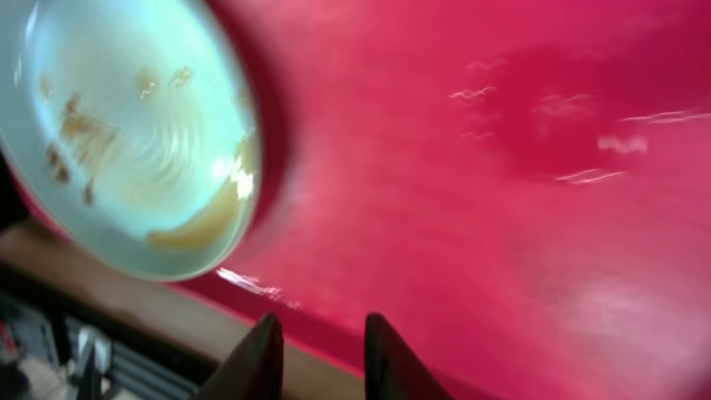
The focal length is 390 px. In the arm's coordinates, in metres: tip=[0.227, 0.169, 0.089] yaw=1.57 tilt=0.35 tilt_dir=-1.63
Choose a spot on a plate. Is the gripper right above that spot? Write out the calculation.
Plate: pixel (113, 86)
Going straight down, the gripper lands at: (397, 180)
Offset right in the image: about -0.161 m
Offset up in the image: about 0.035 m
Image right, in the arm's axes = (cos(yaw), sin(yaw)) = (cos(1.57), sin(1.57)) = (0.001, 1.000)
Image up, in the arm's axes = (-sin(yaw), cos(yaw)) = (-1.000, 0.001)
Move = offset right * image right + offset up * image up = -0.161 * (0.001, 1.000) + 0.035 * (-1.000, 0.001) = (-0.035, -0.161) m
Goal = tip + move = (0.227, 0.169) + (-0.035, -0.161) = (0.192, 0.008) m
Length of the move = sqrt((-0.035)^2 + (-0.161)^2) = 0.165 m
Lined up (within 0.02 m)? 0.165 >= 0.02, so no
